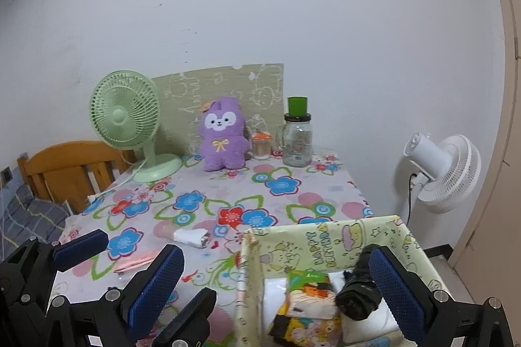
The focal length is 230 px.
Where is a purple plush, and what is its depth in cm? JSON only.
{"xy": [224, 146], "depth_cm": 59.6}
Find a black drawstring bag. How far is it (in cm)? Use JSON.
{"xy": [360, 298], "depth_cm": 18.5}
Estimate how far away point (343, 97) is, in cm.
66.8
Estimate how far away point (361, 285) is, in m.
0.205
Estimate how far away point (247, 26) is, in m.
0.552
